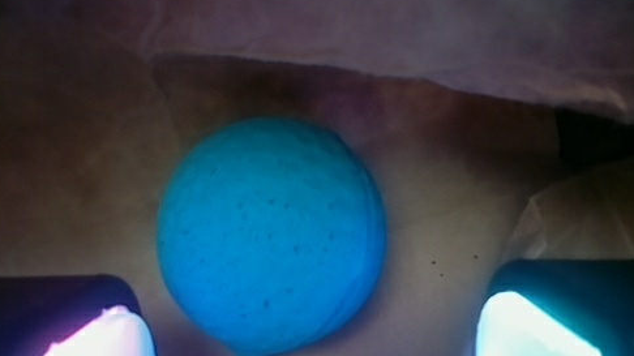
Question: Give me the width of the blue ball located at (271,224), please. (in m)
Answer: Around 0.037 m.

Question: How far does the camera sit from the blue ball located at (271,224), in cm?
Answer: Around 6.3 cm.

